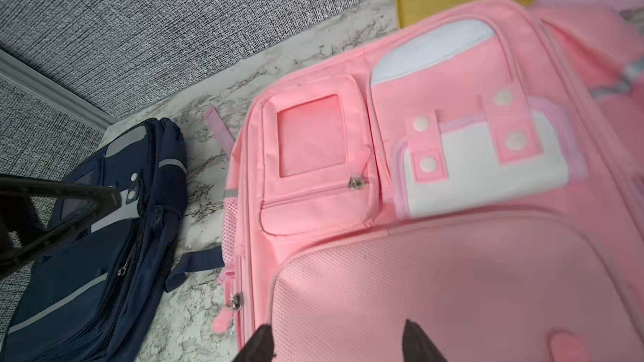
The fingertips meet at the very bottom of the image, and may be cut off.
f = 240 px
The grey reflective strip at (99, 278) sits 32.1 cm from the camera.
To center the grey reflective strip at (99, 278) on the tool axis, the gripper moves 32.1 cm left and 13.8 cm down.
